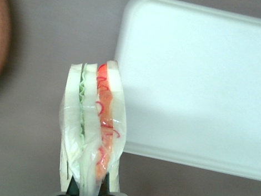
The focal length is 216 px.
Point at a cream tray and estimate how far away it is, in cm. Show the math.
Location: (206, 82)
Edges: (189, 165), (222, 11)
Size in the image = √((222 − 189)² + (165 − 11)²) = 157 px
True size ≈ 27.2 cm
Depth = focal length × true size ÷ size in the image = 216 × 27.2 ÷ 157 = 37.4 cm
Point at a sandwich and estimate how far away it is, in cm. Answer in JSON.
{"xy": [94, 127], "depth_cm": 15.5}
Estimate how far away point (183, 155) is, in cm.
40.7
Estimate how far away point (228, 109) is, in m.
0.38
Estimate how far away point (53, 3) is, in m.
0.35
